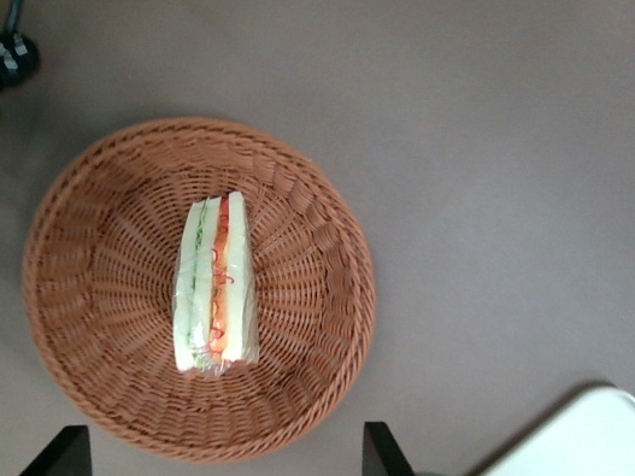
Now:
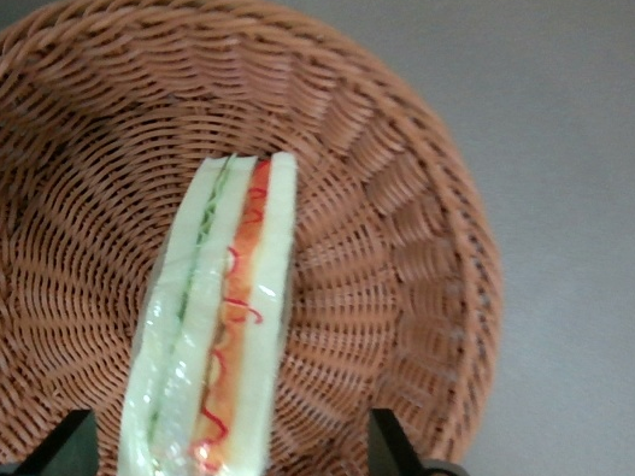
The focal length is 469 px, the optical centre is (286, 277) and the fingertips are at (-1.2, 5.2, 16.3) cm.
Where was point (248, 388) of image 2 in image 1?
[231, 313]
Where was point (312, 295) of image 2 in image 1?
[270, 270]
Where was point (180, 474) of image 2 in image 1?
[204, 355]
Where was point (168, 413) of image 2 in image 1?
[195, 332]
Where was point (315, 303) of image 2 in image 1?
[272, 274]
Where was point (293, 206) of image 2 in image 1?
[244, 220]
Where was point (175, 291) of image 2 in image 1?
[188, 275]
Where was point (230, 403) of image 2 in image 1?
[224, 321]
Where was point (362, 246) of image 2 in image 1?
[293, 235]
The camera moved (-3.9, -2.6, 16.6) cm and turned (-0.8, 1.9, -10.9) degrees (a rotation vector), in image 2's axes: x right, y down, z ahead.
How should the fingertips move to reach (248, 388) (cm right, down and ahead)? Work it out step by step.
Same point in image 1: (231, 313)
Lens distortion: small
With the camera's turn undone = (231, 313) rotated by (0.8, -1.9, 10.9) degrees = (210, 294)
Disparity in y = 294 - 388 = -94 px
Pixels from centre = 294 - 277 = 17 px
Depth = (focal length * move down - pixels from centre * move ahead) / disparity = (469 * (-2.6) - 17 * 16.6) / (-94) = (-1219.4 - 282.2) / (-94) = -1501.6 / (-94) = 16.0 cm
Right of the camera = (x - centre x) * depth / focal length = (248 - 286) * 16.0 / 469 = -1.3 cm
Down from the camera = (y - centre y) * depth / focal length = (388 - 277) * 16.0 / 469 = 3.8 cm
Offset = (right, down, depth) - fingertips = (-1.3, 3.8, 16.0) - (-1.2, 5.2, 16.3) = (-0.1, -1.4, -0.3) cm
Between the fingers? maybe
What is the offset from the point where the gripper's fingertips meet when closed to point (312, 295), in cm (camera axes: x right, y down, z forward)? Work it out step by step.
Same point in image 1: (270, 270)
Lens distortion: small
With the camera's turn undone = (270, 270) rotated by (0.8, -1.9, 10.9) degrees = (257, 259)
Disparity in x = 257 - 312 = -55 px
Pixels from centre = 257 - 286 = -29 px
Depth = (focal length * move right - pixels from centre * move ahead) / disparity = (469 * (-3.9) - (-29) * 16.6) / (-55) = (-1829.1 - (-481.4)) / (-55) = -1347.7 / (-55) = 24.5 cm
Right of the camera = (x - centre x) * depth / focal length = (312 - 286) * 24.5 / 469 = 1.4 cm
Down from the camera = (y - centre y) * depth / focal length = (295 - 277) * 24.5 / 469 = 0.9 cm
Offset = (right, down, depth) - fingertips = (1.4, 0.9, 24.5) - (-1.2, 5.2, 16.3) = (2.6, -4.3, 8.2) cm
Between the fingers? no
